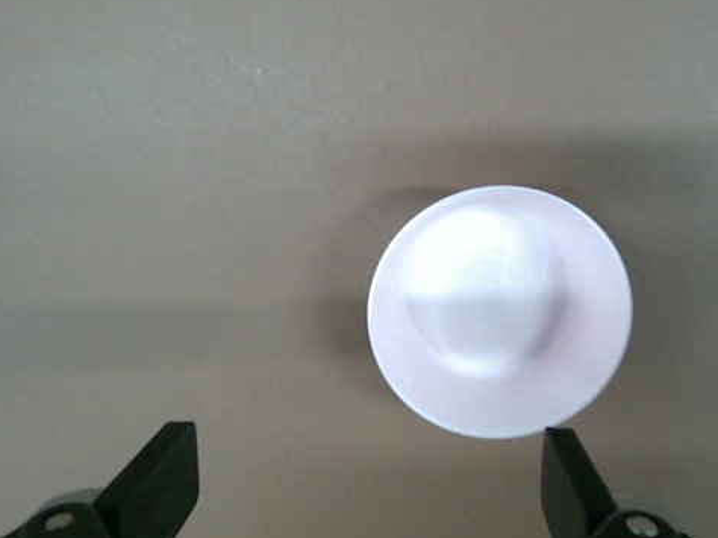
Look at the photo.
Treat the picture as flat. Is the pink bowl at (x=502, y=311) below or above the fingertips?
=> above
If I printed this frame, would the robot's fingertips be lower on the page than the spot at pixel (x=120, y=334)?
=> yes
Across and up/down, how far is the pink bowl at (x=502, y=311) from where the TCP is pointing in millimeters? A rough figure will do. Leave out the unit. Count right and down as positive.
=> +60, -11
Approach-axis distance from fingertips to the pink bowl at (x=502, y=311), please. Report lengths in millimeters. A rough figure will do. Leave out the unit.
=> 147
